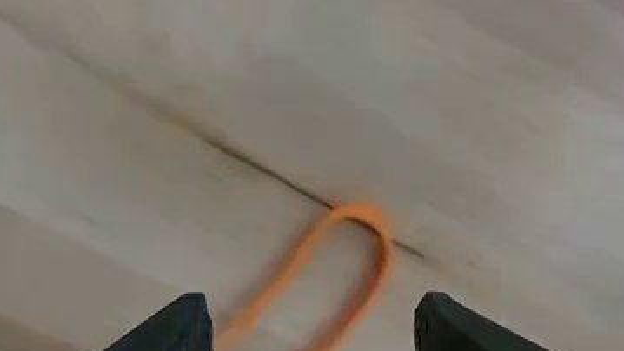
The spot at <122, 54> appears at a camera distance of 130 mm.
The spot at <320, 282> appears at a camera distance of 148 mm.
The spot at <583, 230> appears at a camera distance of 143 mm.
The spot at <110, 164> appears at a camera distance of 139 mm.
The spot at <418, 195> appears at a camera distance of 141 mm.
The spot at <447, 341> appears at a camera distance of 91 mm.
